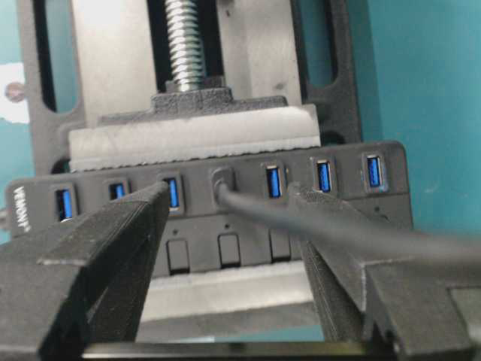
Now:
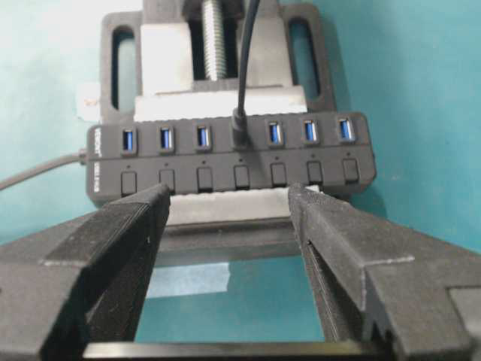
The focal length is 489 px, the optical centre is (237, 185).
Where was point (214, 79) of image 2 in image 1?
[185, 87]
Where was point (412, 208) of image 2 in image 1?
[446, 231]
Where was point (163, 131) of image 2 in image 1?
[114, 186]
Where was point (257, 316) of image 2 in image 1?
out of view
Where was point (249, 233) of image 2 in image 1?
[241, 319]
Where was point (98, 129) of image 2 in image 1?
[19, 189]
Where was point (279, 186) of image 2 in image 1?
[282, 260]
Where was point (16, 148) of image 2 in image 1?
out of view
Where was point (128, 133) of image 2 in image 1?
[63, 193]
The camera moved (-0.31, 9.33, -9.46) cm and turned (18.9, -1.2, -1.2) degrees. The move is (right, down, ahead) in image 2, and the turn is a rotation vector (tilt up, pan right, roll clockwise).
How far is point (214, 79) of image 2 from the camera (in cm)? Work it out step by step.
In image 1: (185, 87)
Lens distortion: small
Without the rotation = (185, 87) rotated by (-18.9, 1.2, 1.2) degrees = (196, 249)
Disparity in y = 249 - 79 = 170 px
Pixels from centre = 249 - 185 = 64 px
Depth = (focal length × move down - pixels from centre × move ahead) / disparity = (489 × 9.33 - 64 × (-9.46)) / 170 = (4562.37 - (-605.44)) / 170 = 5167.81 / 170 = 30.4 cm
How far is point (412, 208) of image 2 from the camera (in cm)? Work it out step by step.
In image 1: (446, 231)
Lens distortion: small
Without the rotation = (446, 231) rotated by (-18.9, 1.2, 1.2) degrees = (476, 412)
Disparity in y = 412 - 208 = 204 px
Pixels from centre = 412 - 185 = 227 px
Depth = (focal length × move down - pixels from centre × move ahead) / disparity = (489 × 9.33 - 227 × (-9.46)) / 204 = (4562.37 - (-2147.42)) / 204 = 6709.79 / 204 = 32.9 cm
